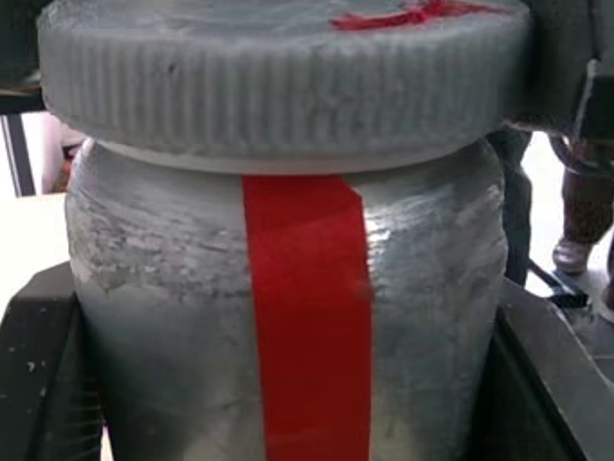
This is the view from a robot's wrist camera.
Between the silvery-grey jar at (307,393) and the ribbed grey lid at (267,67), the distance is 0.029 m.
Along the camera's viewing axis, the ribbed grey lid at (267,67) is 0.055 m out.
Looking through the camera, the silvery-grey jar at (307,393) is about 0.064 m away.
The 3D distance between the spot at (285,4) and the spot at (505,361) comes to 0.041 m.
